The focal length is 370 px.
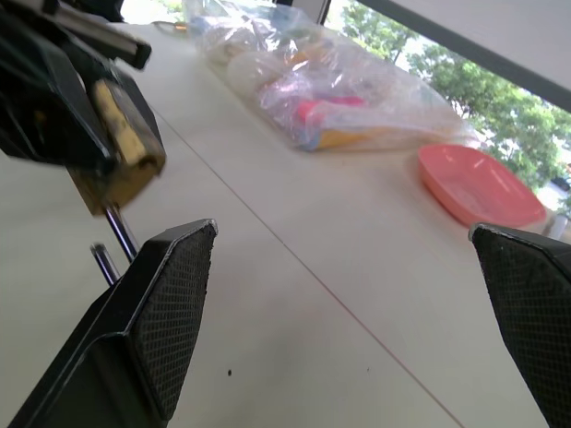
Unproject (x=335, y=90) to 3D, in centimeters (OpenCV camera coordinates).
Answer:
(6.8, -16.9, 49.9)

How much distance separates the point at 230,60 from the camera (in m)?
0.520

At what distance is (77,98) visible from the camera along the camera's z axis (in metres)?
0.086

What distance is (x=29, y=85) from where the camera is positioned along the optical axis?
0.269ft

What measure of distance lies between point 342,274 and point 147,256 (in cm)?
26.2

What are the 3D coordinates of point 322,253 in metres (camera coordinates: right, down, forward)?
(0.033, 0.035, 0.331)

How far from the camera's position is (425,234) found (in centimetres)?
40.3

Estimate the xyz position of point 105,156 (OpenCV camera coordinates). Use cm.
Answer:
(-4.2, -1.3, 8.3)

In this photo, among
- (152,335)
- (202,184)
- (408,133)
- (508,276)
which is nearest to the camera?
(152,335)

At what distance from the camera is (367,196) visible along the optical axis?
0.425 metres

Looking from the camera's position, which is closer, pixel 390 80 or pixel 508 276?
pixel 508 276

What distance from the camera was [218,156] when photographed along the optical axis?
1.301 ft

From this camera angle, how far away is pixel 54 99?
8.1cm

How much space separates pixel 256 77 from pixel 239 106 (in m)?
0.049

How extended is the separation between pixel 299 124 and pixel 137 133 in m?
0.352

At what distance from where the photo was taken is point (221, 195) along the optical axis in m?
0.351

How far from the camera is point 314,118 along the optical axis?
43.9cm

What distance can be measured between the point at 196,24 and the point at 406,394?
55.5cm

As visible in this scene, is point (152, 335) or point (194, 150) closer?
point (152, 335)

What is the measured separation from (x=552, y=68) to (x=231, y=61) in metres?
0.487

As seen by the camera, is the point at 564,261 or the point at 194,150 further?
the point at 194,150

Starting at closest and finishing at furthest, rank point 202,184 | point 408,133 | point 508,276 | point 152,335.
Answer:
point 152,335 → point 508,276 → point 202,184 → point 408,133
